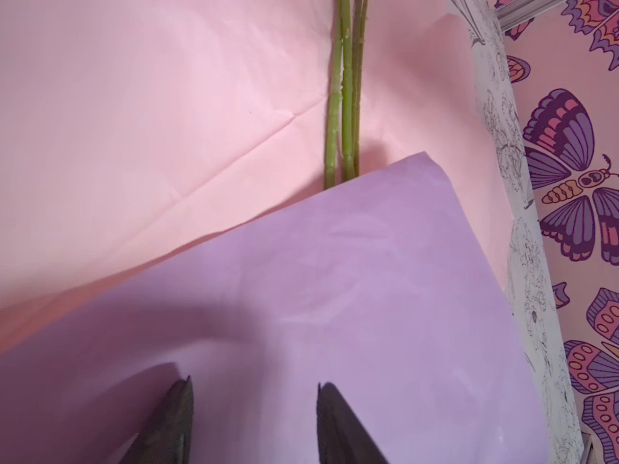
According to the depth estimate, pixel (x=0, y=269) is 61 mm from the camera.
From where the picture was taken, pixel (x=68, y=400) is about 70 mm away.
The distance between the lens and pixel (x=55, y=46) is 72 mm.
